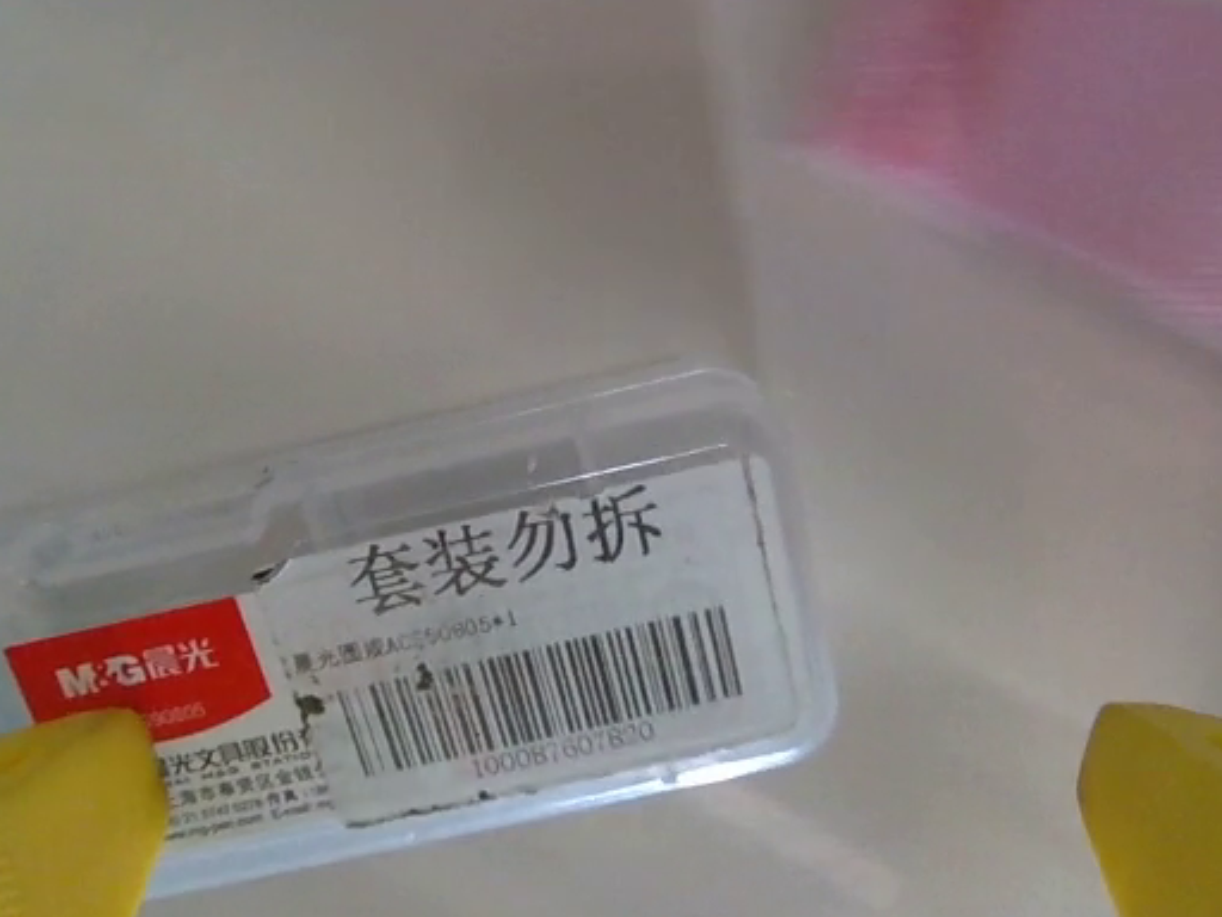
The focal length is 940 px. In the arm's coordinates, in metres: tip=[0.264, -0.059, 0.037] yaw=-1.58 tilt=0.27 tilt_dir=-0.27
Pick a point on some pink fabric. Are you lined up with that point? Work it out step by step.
Pink fabric: pixel (1168, 139)
Spot straight below the gripper: (612, 667)
Error right in the image ≈ 0.062 m
Error up in the image ≈ 0.060 m
Image right, in the arm's axes = (cos(yaw), sin(yaw)) = (cos(-1.58), sin(-1.58)) = (-0.009, -1.000)
Image up, in the arm's axes = (-sin(yaw), cos(yaw)) = (1.000, -0.009)
Move = error right * image right + error up * image up = 0.062 * (-0.009, -1.000) + 0.060 * (1.000, -0.009) = (0.059, -0.063) m
New position = tip + move = (0.264, -0.059) + (0.059, -0.063) = (0.323, -0.122) m
Length of the move = sqrt(0.059^2 + (-0.063)^2) = 0.086 m
Lined up (within 0.02 m)? 0.086 >= 0.02, so no
